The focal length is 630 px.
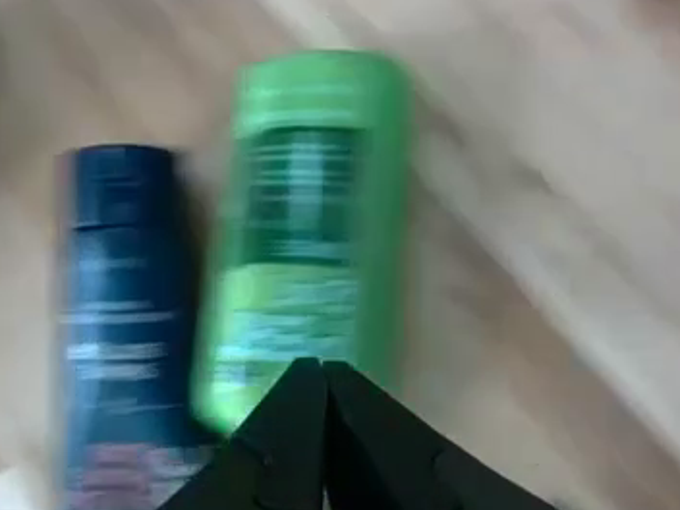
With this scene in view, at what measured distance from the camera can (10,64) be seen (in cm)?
17.6

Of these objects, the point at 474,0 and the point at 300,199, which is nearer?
the point at 300,199

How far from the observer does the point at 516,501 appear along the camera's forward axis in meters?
0.062

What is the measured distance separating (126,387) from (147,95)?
0.079 metres

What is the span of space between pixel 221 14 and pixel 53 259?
0.260ft

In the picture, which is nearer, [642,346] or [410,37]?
[642,346]

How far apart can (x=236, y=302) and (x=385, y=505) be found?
0.219 feet

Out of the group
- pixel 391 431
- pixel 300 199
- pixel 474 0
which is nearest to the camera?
pixel 391 431

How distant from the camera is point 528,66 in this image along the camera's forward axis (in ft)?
0.478

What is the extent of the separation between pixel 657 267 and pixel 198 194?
0.340 feet

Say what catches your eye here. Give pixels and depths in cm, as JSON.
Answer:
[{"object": "dark blue tube", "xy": [113, 325], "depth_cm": 13.1}]

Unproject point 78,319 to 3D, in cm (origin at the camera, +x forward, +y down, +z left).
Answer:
(13.3, 1.4, 5.8)

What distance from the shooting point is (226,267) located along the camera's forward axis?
13.0cm

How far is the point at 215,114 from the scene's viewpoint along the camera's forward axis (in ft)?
0.526

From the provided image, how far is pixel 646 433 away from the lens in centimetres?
12.8

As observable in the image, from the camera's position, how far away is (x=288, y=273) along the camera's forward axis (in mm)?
123

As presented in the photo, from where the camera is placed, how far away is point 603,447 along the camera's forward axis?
0.129m

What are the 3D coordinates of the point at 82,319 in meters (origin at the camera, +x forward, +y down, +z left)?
(0.132, 0.014, 0.057)
